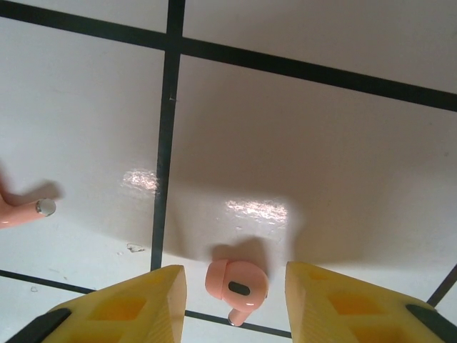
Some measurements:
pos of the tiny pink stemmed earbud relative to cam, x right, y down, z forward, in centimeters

0.3, 3.6, 9.2

